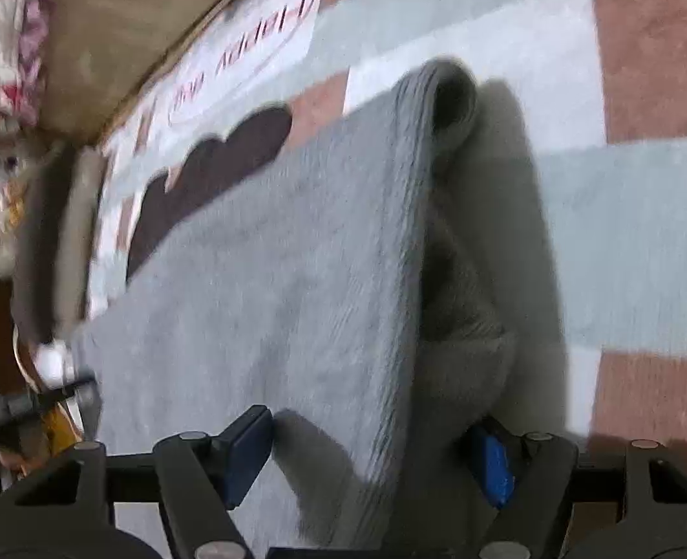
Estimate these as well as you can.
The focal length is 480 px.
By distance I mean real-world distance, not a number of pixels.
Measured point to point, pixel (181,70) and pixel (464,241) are 18.2 inches apart.
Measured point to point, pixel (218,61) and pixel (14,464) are 18.8 inches apart.
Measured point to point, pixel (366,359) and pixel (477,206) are 2.9 inches apart.
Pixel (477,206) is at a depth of 6.3 inches.
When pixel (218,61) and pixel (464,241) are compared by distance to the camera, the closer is pixel (464,241).
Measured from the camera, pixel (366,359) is 4.8 inches away.
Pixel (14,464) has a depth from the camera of 16.4 inches.
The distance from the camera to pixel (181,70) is 19.4 inches.
